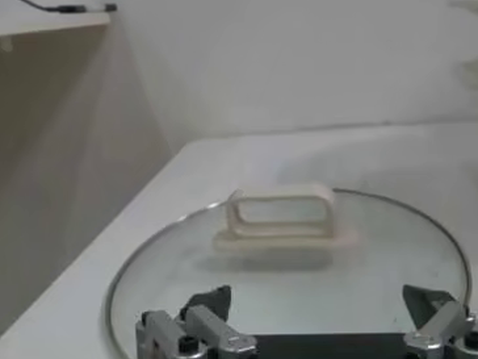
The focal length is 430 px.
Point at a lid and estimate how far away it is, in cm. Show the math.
Position in the image: (307, 271)
Opposite edges: (111, 288), (457, 245)
Apparent size = √((457 − 111)² + (288 − 245)²) = 349 px
Actual size ≈ 28.5 cm
Distance = focal length × actual size ÷ apparent size = 430 × 28.5 ÷ 349 = 35.1 cm
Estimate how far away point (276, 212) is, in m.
0.358
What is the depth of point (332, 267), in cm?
34.5
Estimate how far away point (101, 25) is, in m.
0.661
